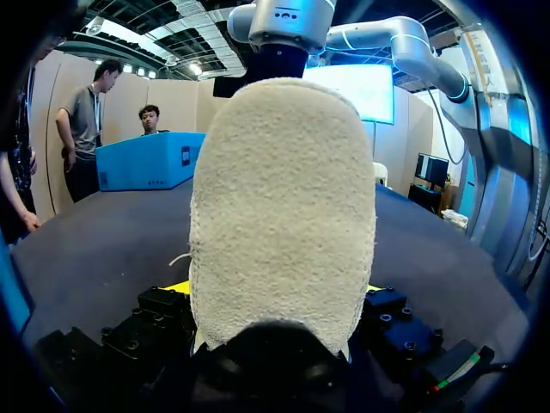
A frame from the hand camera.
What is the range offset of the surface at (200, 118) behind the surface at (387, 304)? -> about 224.4 centimetres
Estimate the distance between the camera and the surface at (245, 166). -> about 4.8 centimetres
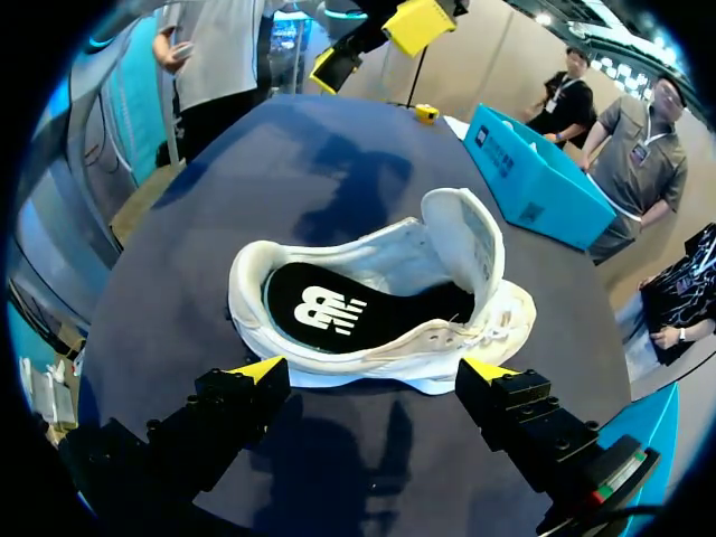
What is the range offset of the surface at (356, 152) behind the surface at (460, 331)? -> about 29.2 centimetres
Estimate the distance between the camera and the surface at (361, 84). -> about 143.5 centimetres
